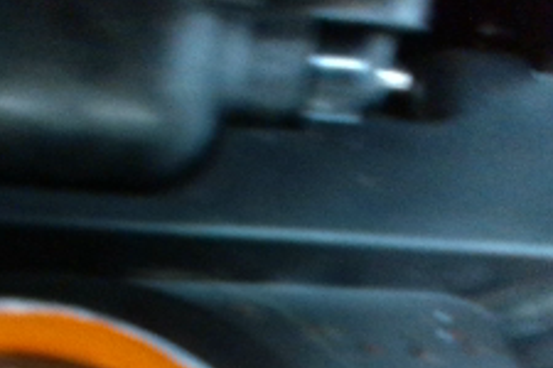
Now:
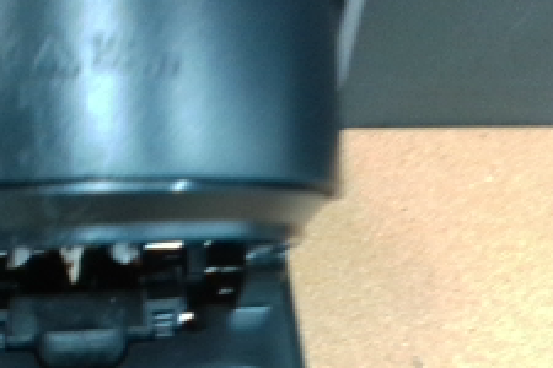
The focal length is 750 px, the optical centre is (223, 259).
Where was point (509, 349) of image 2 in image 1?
out of view
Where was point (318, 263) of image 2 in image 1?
hidden
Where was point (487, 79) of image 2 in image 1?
out of view
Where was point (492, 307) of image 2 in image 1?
out of view
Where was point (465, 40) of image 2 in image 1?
out of view
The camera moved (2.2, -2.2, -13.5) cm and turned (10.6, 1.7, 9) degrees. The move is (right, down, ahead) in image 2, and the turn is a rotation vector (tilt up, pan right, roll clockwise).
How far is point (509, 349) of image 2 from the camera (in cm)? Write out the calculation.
Match in image 1: out of view, so can't triangulate
Depth by eye ≈ 52.1 cm
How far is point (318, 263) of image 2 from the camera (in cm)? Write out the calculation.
Match in image 1: hidden, so can't triangulate
Depth by eye ≈ 53.3 cm
